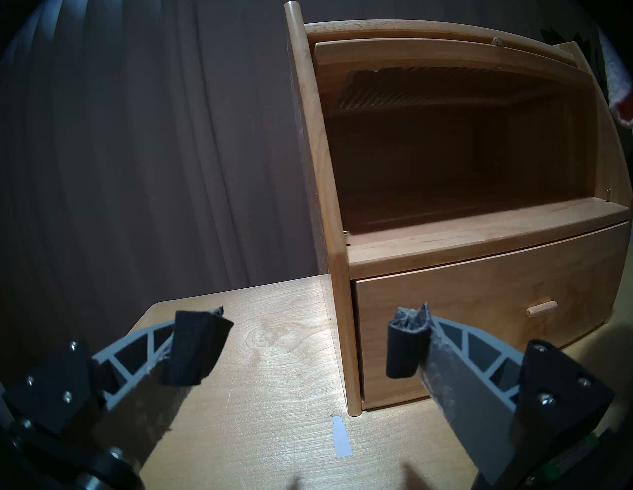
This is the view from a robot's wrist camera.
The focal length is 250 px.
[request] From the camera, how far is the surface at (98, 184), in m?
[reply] I'd estimate 0.942 m.
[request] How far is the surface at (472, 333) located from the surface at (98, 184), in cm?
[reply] roughly 137.3 cm
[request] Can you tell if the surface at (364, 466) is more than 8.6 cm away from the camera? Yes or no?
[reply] yes
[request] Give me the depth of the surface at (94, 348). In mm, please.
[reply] The depth is 1168 mm.
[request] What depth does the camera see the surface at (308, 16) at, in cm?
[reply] Around 86.9 cm.
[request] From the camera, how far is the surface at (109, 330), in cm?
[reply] About 114.0 cm from the camera.
